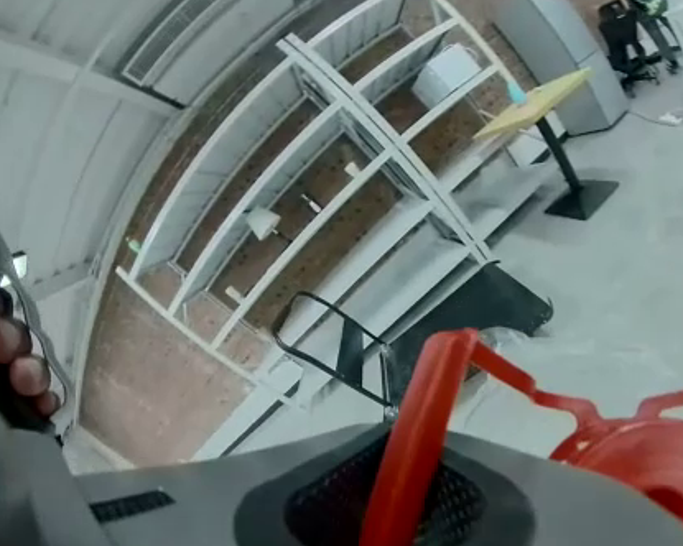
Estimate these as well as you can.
Q1. the dark brick wall at [165, 367] further from lens than the spot at [290, 201]
(Y/N)
A1. Y.

Q2. Of the spot at [392, 283] and the spot at [303, 344], which one is farther from the camera?
A2. Of the spot at [303, 344] and the spot at [392, 283], the one with the larger depth is the spot at [303, 344].

Q3. farther from camera: the spot at [249, 153] than the spot at [474, 83]? (Y/N)
A3. Y.

Q4. Estimate the distance from the camera to the spot at [343, 165]. I need it in m.
A4. The z-distance from the camera to the spot at [343, 165] is 2.22 m.

Q5. Estimate how far from the lens the spot at [229, 310] is. I need it in m.
A5. Seen from the camera, the spot at [229, 310] lies at a depth of 2.58 m.

